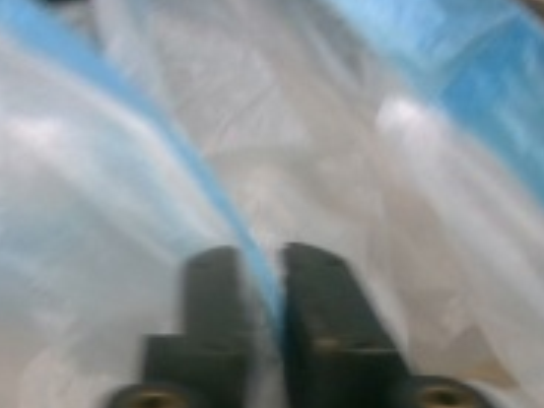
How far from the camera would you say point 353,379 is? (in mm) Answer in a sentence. In camera coordinates, point 353,379 has a depth of 80mm.
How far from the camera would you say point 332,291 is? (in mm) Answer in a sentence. In camera coordinates, point 332,291 has a depth of 95mm.
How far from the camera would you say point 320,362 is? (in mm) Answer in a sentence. In camera coordinates, point 320,362 has a depth of 80mm.
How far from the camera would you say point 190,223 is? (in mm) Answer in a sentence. In camera coordinates, point 190,223 has a depth of 140mm.
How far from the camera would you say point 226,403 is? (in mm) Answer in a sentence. In camera coordinates, point 226,403 has a depth of 78mm.
